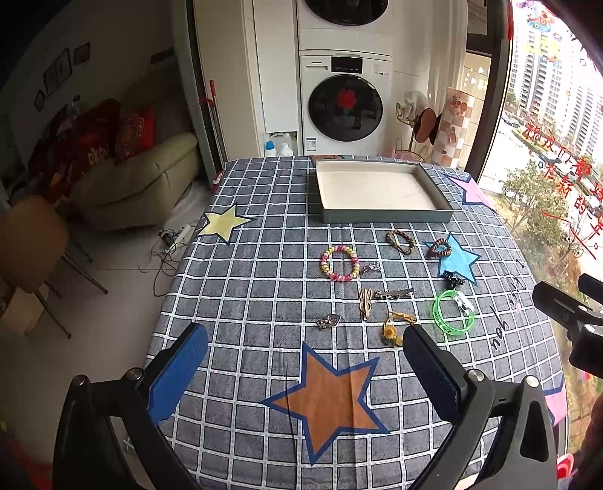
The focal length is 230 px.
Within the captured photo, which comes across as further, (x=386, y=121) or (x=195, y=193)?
(x=195, y=193)

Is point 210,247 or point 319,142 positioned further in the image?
point 319,142

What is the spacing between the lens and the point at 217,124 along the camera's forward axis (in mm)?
1080

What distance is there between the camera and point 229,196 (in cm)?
53.1

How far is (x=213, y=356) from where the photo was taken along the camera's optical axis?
0.291 meters

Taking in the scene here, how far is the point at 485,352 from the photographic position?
26.2cm

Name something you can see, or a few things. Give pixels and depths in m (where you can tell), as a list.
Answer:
- table (263, 302): 0.346 m
- sofa (139, 181): 0.925 m
- dark coil hair tie (438, 248)
- small metal charm (328, 321): 0.317 m
- green bangle (452, 314)
- pink-yellow bead bracelet (339, 263)

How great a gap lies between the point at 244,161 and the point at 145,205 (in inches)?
31.99

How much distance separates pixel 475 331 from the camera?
11.30 inches

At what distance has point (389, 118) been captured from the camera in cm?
132.6

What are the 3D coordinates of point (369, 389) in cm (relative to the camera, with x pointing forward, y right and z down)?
(25.7, 8.4, 16.9)

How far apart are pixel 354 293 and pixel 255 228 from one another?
0.230 metres

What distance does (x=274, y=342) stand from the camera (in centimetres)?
30.5

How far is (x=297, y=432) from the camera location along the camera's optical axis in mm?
226

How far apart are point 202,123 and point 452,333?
149.4 cm

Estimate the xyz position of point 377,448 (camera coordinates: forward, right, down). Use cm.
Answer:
(20.4, 9.0, 23.5)

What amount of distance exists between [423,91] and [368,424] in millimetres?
1784

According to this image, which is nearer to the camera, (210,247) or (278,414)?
(278,414)
